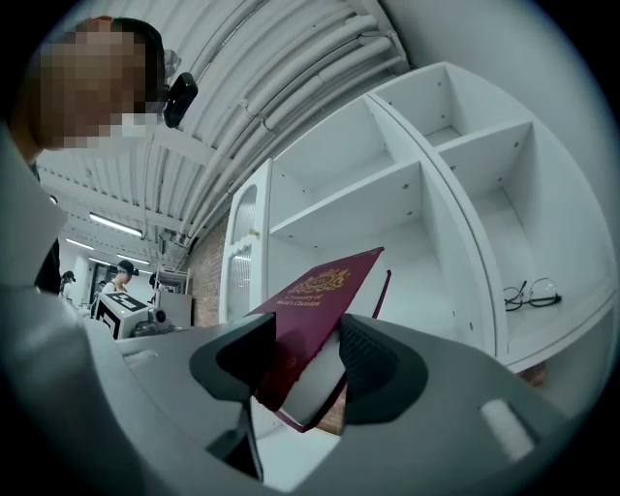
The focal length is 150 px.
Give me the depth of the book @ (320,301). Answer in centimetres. Somewhere near 11.4 centimetres.
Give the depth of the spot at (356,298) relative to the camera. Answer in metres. 0.107 metres or so.
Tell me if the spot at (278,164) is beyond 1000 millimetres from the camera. no
